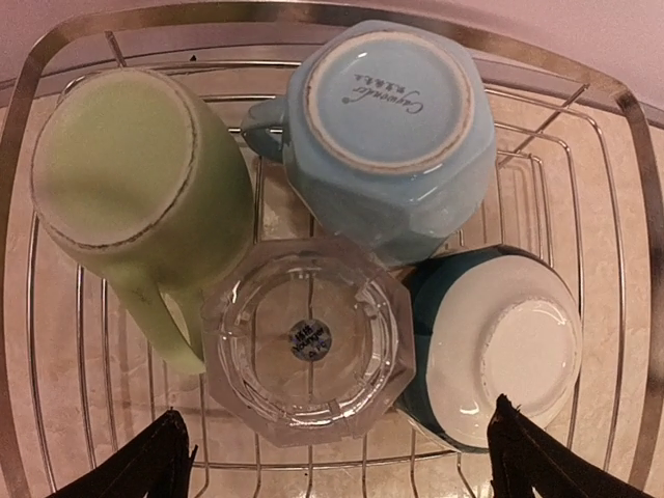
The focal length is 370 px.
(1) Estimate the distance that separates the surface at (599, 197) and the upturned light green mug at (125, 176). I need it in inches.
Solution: 13 inches
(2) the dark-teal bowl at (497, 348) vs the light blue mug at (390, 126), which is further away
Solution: The dark-teal bowl
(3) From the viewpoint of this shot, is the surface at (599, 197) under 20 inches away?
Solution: Yes
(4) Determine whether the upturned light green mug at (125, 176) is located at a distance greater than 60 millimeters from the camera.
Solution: Yes
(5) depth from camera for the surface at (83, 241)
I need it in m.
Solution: 0.09 meters
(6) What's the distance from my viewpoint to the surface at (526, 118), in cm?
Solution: 26 centimeters
